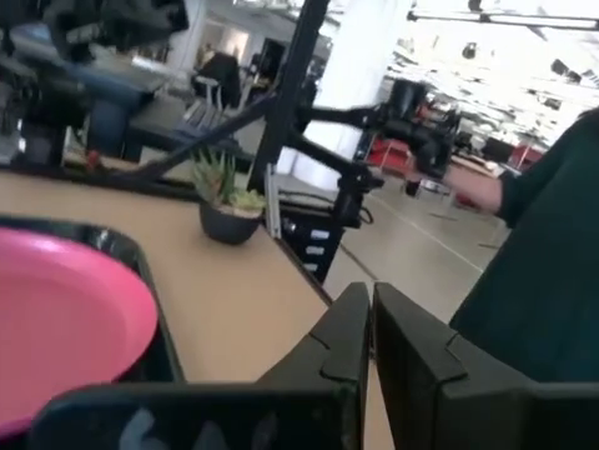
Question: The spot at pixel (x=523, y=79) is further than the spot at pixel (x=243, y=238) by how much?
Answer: 3319 millimeters

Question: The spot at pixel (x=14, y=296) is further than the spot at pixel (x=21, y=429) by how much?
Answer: 135 millimeters

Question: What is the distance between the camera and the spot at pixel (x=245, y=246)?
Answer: 700 millimeters

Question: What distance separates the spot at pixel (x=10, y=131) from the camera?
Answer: 673 millimeters

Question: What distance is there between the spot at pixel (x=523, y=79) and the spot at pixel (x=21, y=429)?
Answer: 4793 millimeters

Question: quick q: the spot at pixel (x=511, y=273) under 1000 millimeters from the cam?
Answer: Yes

